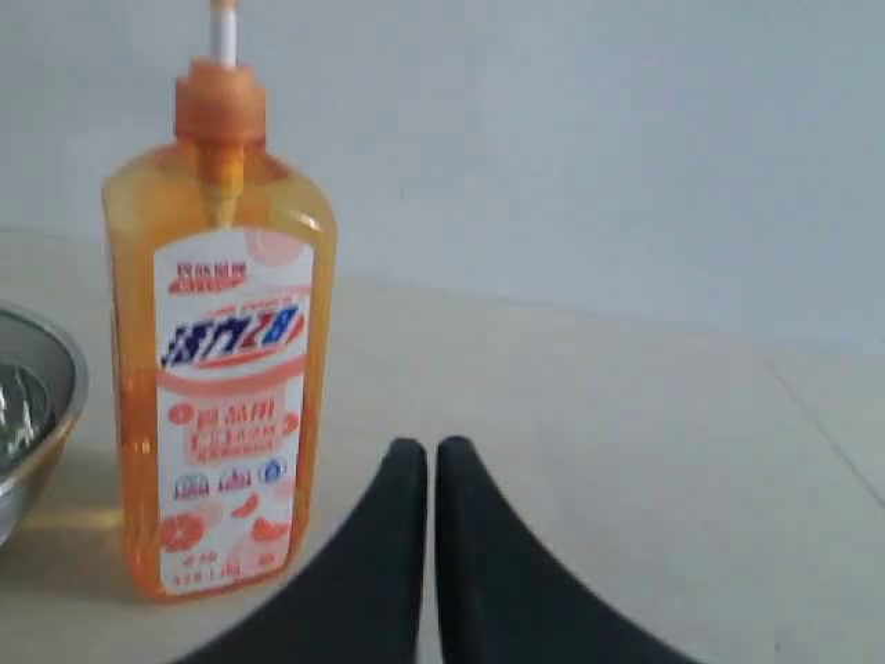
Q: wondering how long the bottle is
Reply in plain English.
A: It measures roughly 24.6 centimeters.
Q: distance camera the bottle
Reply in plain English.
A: It's about 29.5 centimeters away.
